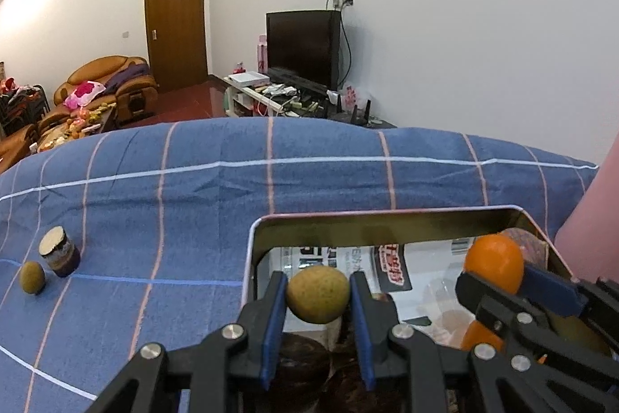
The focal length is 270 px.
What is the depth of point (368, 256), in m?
0.182
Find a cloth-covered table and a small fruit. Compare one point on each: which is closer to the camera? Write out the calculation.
Cloth-covered table: at (326, 182), depth ≈ 19.9 cm
Small fruit: at (318, 294), depth ≈ 10.4 cm
Compare the depths: 10.4 < 19.9
Closer: small fruit
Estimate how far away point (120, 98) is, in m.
2.205
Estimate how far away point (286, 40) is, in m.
1.494
